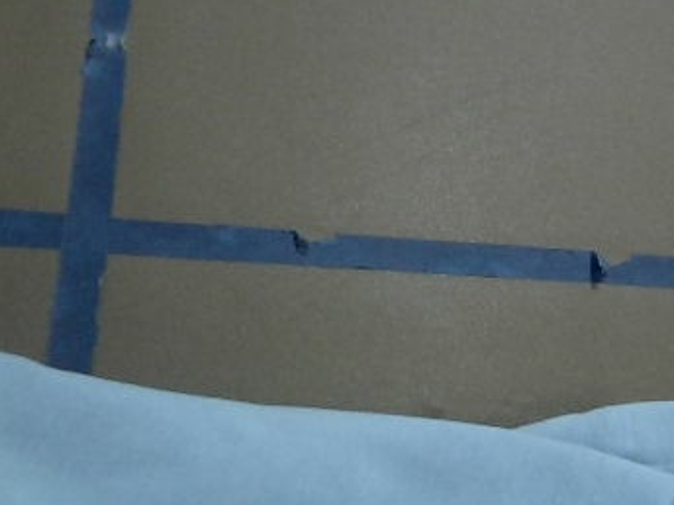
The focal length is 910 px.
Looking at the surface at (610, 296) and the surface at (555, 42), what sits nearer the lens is the surface at (610, 296).
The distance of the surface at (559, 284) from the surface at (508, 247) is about 1.6 cm.
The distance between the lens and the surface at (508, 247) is 23.3 cm.
